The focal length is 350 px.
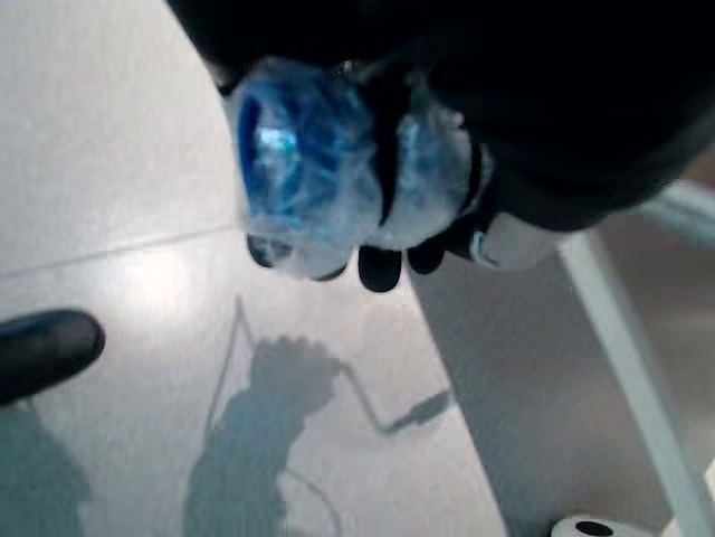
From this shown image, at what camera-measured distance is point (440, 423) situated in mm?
497

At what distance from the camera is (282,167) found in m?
0.08

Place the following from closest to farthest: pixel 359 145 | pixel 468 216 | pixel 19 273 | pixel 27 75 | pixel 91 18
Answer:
pixel 359 145, pixel 468 216, pixel 19 273, pixel 27 75, pixel 91 18

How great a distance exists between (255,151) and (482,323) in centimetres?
54.4

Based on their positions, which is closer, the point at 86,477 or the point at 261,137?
the point at 261,137

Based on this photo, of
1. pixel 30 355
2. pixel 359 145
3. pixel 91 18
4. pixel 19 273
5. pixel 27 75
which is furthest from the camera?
pixel 91 18

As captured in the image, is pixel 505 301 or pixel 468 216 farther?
pixel 505 301

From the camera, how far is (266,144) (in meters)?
0.08

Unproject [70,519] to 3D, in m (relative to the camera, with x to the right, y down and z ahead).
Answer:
(-0.284, 0.225, 0.333)

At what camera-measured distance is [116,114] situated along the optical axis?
468mm

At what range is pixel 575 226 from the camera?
85 millimetres

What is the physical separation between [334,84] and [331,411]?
426mm

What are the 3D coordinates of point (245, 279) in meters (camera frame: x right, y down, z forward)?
(-0.159, -0.011, 0.463)

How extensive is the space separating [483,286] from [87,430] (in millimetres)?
562

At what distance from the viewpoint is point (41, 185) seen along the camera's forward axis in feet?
1.36

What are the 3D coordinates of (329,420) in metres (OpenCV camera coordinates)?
(-0.045, 0.169, 0.444)

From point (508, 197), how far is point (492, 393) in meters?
0.52

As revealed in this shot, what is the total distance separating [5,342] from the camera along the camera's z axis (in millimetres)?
329

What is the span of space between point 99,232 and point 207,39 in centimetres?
44.8

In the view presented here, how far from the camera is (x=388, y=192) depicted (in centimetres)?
8.1

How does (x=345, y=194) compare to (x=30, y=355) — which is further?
(x=30, y=355)

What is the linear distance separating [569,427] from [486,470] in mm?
183

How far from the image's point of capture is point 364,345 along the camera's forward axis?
49.1cm
